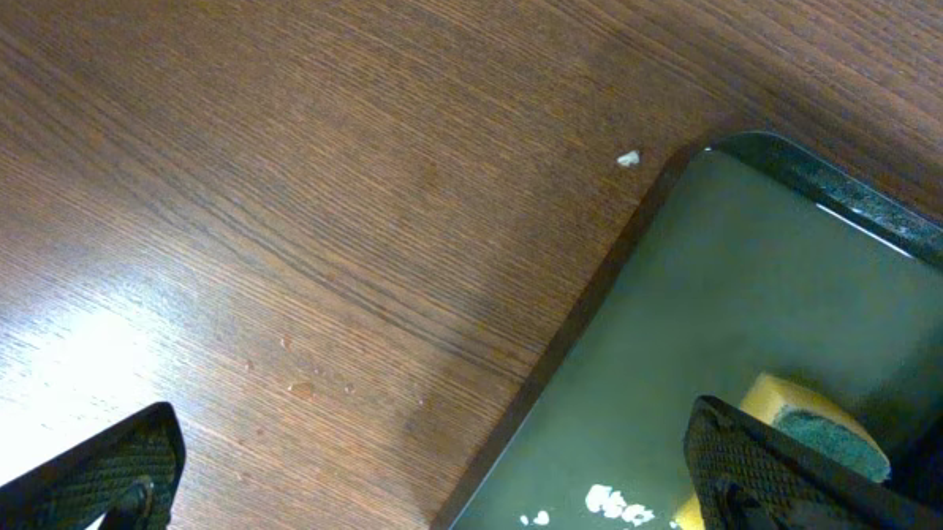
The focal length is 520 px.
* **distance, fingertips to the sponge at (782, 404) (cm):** 21.0
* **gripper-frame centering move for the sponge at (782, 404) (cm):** 15.6 right, 9.3 down
